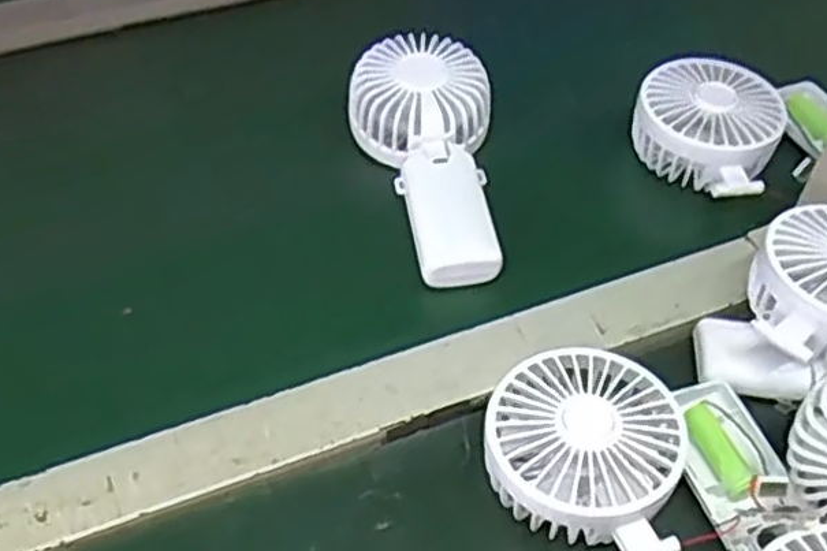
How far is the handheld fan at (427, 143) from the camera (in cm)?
52.3
